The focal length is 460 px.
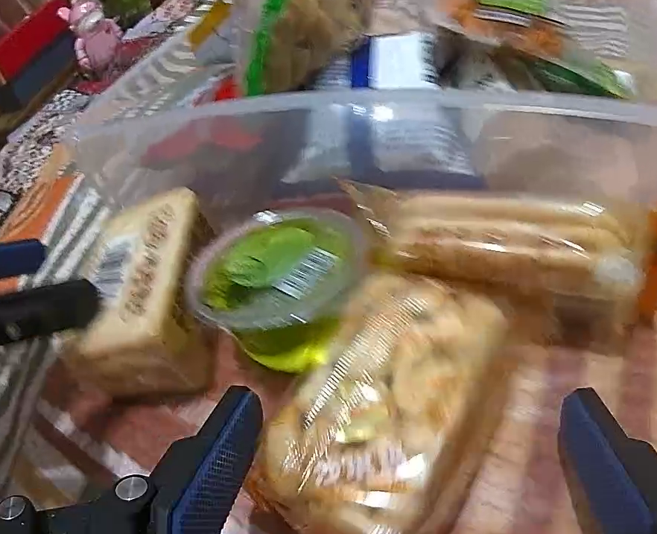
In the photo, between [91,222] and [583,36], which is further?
[91,222]

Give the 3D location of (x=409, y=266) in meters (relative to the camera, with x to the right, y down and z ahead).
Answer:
(0.023, 0.000, 0.129)

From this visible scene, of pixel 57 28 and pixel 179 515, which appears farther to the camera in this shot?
pixel 57 28

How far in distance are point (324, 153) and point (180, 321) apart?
0.235ft

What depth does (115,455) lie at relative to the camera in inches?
5.95

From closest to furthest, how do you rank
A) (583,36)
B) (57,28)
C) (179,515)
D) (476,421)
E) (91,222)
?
(179,515) < (476,421) < (583,36) < (91,222) < (57,28)

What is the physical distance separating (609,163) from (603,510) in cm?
8.5

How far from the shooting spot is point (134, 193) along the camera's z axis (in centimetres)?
20.5

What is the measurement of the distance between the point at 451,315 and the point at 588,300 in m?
0.039

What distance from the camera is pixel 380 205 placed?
0.452 feet

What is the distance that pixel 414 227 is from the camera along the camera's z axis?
130 mm

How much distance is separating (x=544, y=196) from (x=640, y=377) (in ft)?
0.210

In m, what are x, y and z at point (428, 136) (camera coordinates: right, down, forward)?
(0.027, -0.036, 0.120)

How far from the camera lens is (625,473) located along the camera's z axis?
6.6cm

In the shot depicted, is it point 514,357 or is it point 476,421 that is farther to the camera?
point 514,357

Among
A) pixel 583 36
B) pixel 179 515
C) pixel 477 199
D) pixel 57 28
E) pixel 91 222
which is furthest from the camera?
pixel 57 28

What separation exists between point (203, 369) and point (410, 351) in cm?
7.8

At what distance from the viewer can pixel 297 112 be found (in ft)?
0.430

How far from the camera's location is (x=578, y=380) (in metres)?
0.120

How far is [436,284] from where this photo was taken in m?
0.125

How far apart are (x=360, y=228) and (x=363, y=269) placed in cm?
1.9

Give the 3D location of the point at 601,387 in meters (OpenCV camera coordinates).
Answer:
(0.080, 0.036, 0.116)

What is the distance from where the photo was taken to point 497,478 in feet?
0.364
